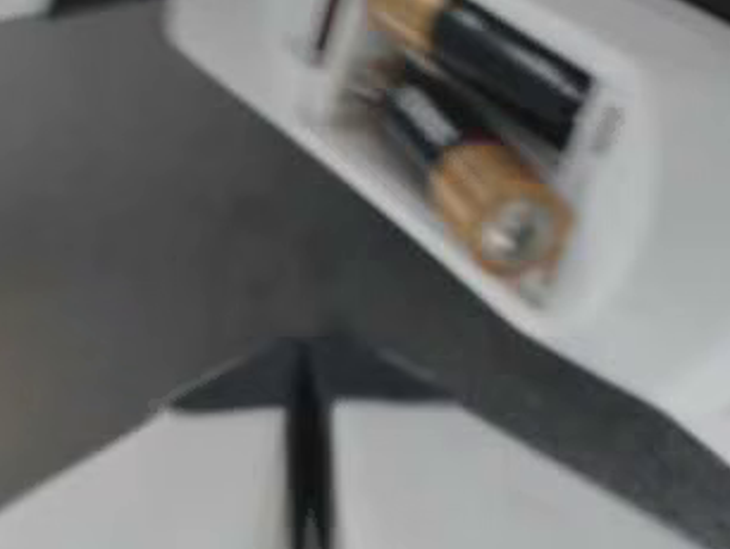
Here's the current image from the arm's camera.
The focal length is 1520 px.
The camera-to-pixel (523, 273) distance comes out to 21 cm.
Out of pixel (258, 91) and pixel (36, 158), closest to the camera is pixel (258, 91).
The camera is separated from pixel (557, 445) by 24 cm.
